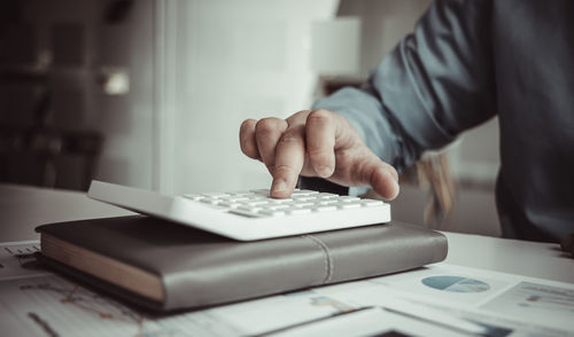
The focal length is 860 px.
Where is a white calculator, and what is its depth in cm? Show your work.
Position in the image: (248, 210)
Edge pixels: (87, 194), (388, 219)
Size in pixels = √((388 − 87)² + (219 − 194)²) = 302 px
True size ≈ 17.7 cm
Depth = focal length × true size ÷ size in pixels = 860 × 17.7 ÷ 302 = 50.4 cm
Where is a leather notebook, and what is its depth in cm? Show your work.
Position in the image: (222, 260)
Edge pixels: (46, 260), (445, 253)
Size in pixels = √((445 − 46)² + (260 − 253)²) = 399 px
True size ≈ 22.2 cm
Depth = focal length × true size ÷ size in pixels = 860 × 22.2 ÷ 399 = 47.8 cm
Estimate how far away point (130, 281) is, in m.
0.450
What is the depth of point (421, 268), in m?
0.553
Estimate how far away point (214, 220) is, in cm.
47.2
